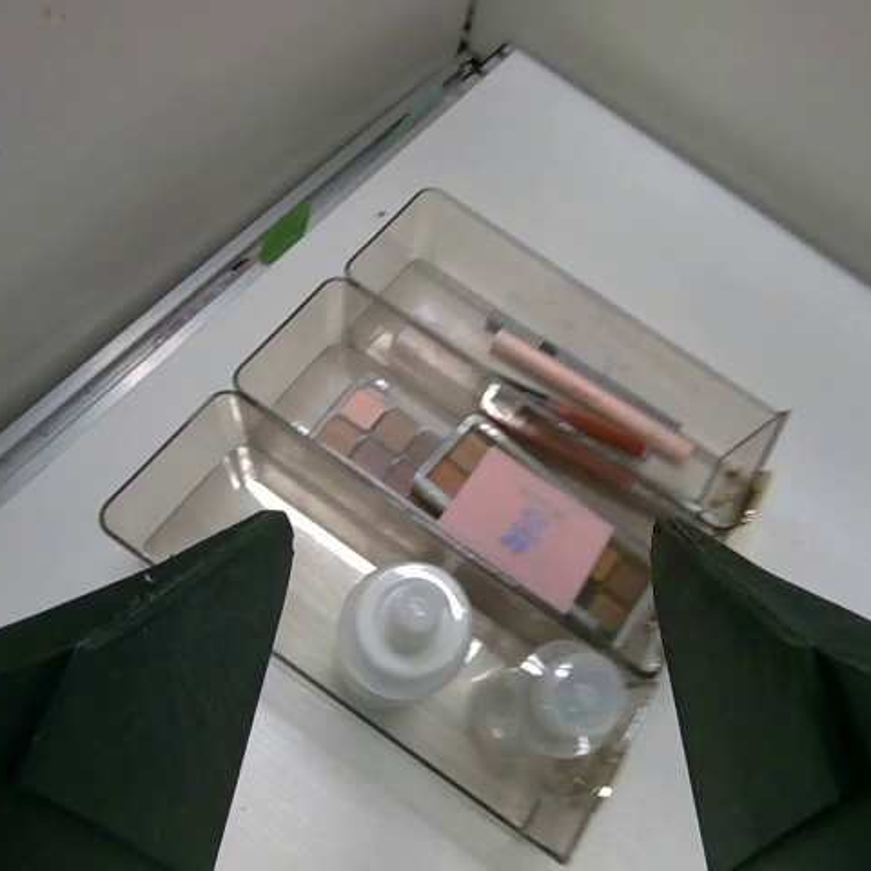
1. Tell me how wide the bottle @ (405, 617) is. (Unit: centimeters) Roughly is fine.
Around 4 centimeters across.
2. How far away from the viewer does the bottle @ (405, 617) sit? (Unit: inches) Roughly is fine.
Close to 8 inches.
